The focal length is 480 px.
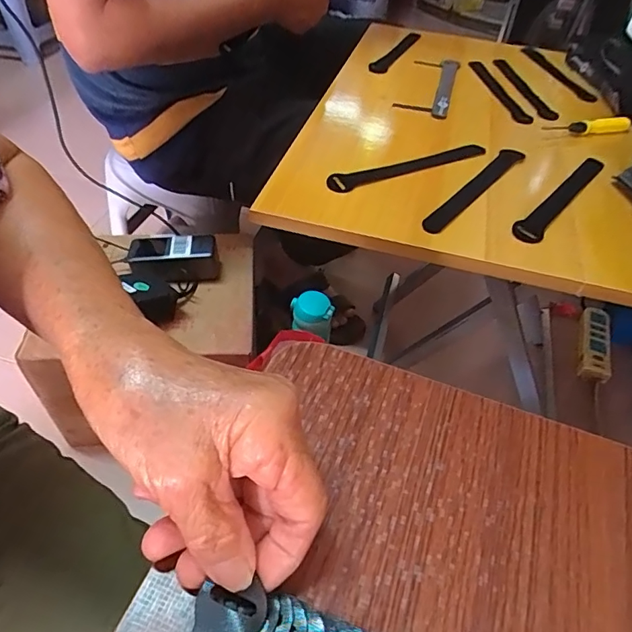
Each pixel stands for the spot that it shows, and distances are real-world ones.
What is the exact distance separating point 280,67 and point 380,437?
2.196 feet

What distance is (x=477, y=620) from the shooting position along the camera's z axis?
198 millimetres

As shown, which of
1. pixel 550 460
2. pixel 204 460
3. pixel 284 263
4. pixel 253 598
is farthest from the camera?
pixel 284 263

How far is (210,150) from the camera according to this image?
0.756 m

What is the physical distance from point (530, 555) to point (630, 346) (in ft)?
3.335

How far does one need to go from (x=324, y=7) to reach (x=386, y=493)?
2.361 ft

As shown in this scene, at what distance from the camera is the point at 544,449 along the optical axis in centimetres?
25.5

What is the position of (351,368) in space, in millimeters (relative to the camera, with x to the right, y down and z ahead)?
(21, 31, 285)

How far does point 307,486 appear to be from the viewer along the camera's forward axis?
0.582ft

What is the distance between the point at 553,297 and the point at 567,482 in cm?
100.1

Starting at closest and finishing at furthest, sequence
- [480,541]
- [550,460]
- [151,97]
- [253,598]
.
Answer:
[253,598] < [480,541] < [550,460] < [151,97]

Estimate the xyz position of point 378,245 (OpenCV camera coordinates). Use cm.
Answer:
(5.6, -6.4, 42.9)

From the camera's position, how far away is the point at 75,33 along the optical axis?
0.573 m

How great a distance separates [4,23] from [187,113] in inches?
67.75

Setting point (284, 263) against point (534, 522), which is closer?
point (534, 522)

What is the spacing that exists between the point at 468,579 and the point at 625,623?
6.8 centimetres

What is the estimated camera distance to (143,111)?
734 millimetres

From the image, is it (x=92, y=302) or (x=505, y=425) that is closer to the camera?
(x=92, y=302)

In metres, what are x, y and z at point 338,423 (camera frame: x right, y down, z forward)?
(0.012, 0.059, 0.260)

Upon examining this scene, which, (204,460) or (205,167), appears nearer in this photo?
(204,460)

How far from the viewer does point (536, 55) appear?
0.802m

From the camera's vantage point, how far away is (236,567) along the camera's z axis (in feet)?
0.611

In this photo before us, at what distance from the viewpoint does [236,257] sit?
2.693 feet
